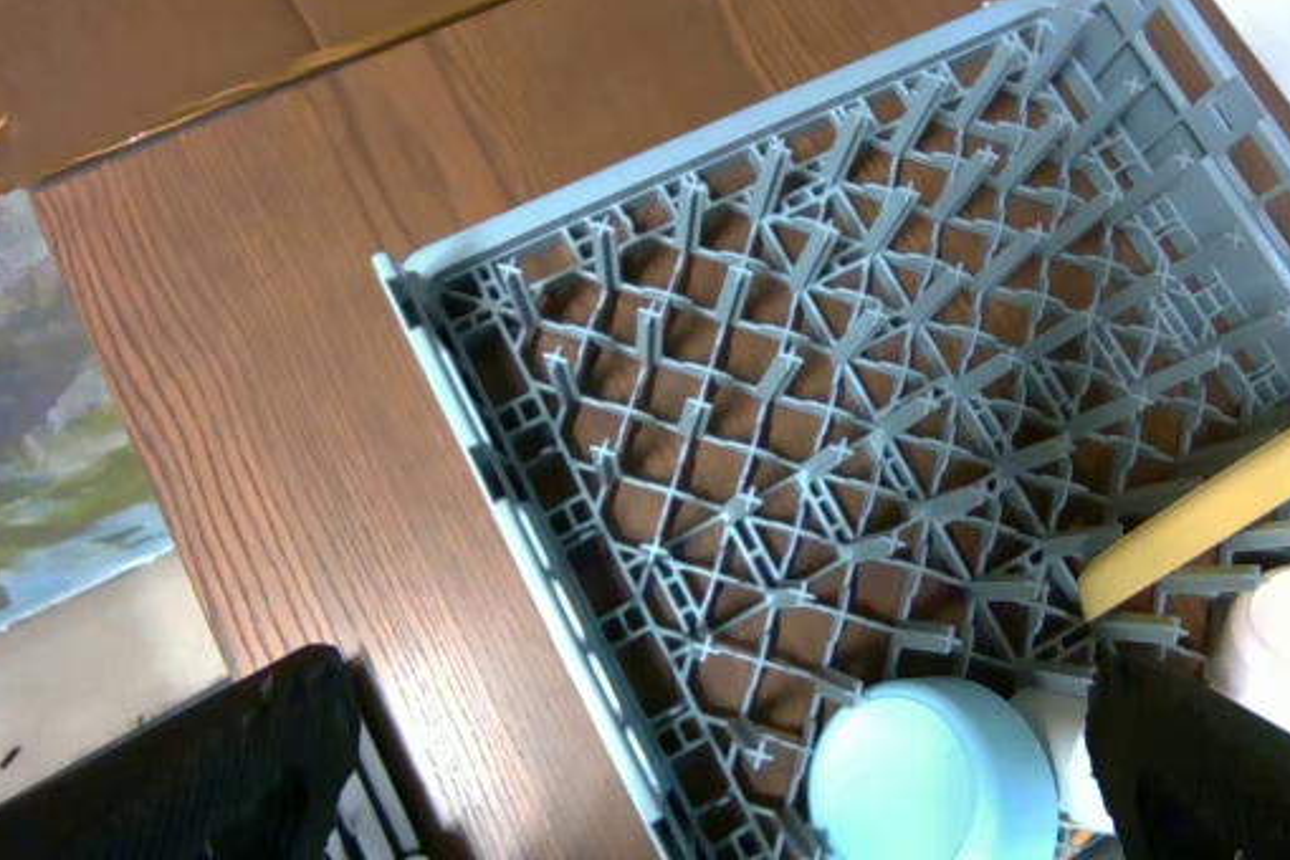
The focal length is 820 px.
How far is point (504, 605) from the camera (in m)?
0.472
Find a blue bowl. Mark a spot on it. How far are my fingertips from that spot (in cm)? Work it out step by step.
Where the fingertips would meet: pixel (707, 696), depth: about 9.5 cm
Blue bowl: pixel (924, 772), depth: about 37.2 cm
Forward = object depth - fingertip depth = 37.2 - 9.5 = 27.7 cm
Right of the fingertips: about 9.6 cm
Down from the fingertips: about 13.3 cm
Total distance = sqrt(forward^2 + right^2 + down^2) = sqrt(27.7^2 + 9.6^2 + 13.3^2) = 32.2 cm
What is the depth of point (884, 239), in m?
0.534
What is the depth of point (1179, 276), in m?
0.555
